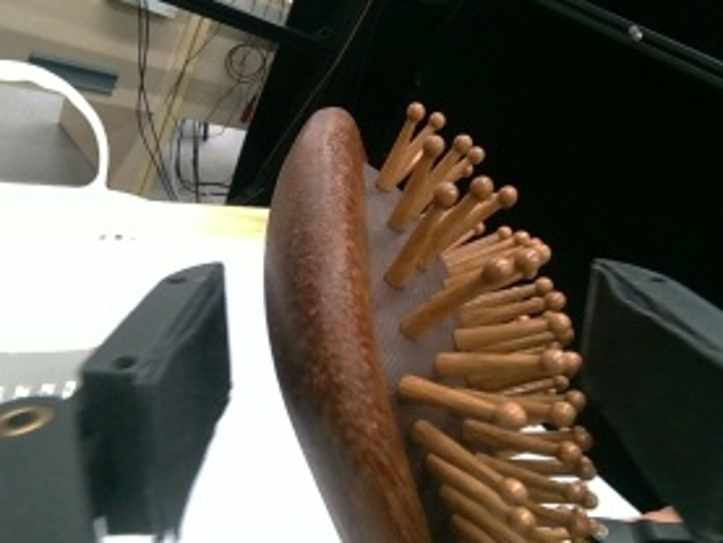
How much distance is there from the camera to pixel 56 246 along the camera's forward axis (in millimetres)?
287

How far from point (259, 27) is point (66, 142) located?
0.963 meters

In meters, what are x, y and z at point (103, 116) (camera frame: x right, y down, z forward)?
(-0.686, -0.412, 1.477)

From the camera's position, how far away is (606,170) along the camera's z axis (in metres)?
1.206

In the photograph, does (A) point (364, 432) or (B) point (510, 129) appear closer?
(A) point (364, 432)

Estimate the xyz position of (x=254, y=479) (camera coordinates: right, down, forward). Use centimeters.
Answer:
(-6.0, 11.5, 31.4)

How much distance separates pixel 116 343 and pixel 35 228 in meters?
0.245

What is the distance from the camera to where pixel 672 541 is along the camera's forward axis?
19.2 centimetres

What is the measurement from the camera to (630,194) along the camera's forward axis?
3.870 feet

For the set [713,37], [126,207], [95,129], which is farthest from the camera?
[713,37]

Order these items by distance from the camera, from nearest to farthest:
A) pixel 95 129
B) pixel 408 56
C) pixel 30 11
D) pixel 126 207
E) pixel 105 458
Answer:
pixel 105 458 < pixel 95 129 < pixel 126 207 < pixel 30 11 < pixel 408 56

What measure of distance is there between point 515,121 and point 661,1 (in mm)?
370

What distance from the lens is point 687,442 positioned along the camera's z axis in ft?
0.263

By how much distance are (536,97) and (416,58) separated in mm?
362

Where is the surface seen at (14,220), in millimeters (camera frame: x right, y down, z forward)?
(-169, -25, 269)

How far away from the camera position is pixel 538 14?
1266 millimetres

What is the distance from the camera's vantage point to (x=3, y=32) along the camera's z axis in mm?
1206

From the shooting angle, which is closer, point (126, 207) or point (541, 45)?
point (126, 207)

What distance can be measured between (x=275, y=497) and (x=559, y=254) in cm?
112.0

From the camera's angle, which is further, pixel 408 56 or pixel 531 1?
pixel 408 56

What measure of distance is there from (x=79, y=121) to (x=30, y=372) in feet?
6.317

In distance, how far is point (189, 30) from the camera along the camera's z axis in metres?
1.453

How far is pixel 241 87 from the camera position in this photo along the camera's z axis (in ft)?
5.496
